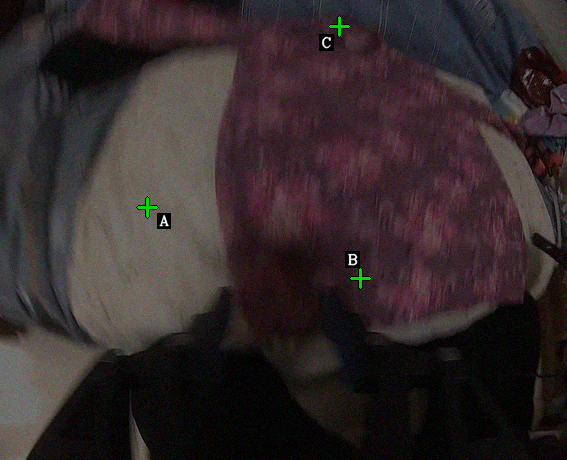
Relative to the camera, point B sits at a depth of 18.9 centimetres.
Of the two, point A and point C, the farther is point C.
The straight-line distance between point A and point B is 18.7 centimetres.
